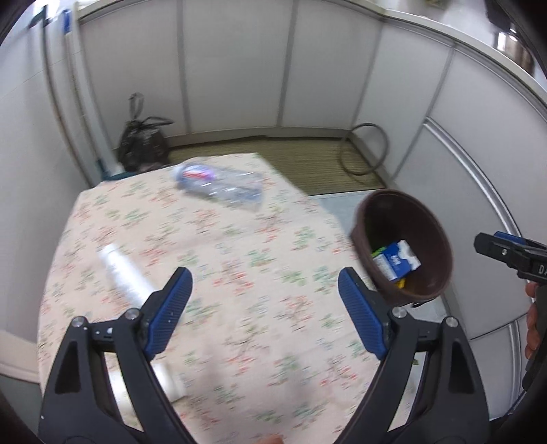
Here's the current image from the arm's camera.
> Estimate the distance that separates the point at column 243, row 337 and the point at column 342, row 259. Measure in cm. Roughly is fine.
20 cm or so.
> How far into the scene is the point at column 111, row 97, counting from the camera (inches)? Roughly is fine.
That's 22 in.
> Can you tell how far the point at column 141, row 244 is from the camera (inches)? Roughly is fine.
12 in or so.
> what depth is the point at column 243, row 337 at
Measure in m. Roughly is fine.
About 0.25 m.
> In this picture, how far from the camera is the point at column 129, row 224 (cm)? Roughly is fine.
33 cm from the camera.
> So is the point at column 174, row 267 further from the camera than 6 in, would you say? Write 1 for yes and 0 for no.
1
